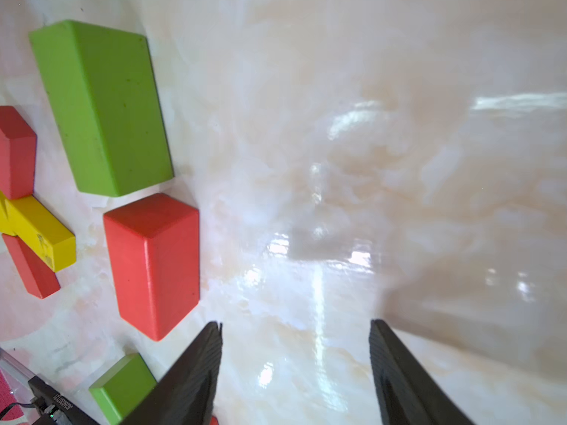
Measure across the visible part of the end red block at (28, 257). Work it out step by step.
Real size ≈ 5.7 cm
Edge pixels: (18, 237), (48, 296)
Size in pixels = √((48 - 18)² + (296 - 237)²) = 66 px
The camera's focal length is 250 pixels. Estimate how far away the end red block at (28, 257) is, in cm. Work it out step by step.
Depth = focal length · real size / size in pixels = 250 · 5.7 / 66 = 21.6 cm
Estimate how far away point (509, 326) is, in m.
0.08
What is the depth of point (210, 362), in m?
0.09
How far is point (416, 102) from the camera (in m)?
0.08
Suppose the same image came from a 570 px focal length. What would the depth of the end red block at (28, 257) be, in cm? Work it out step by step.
Depth = focal length · real size / size in pixels = 570 · 5.7 / 66 = 49.2 cm
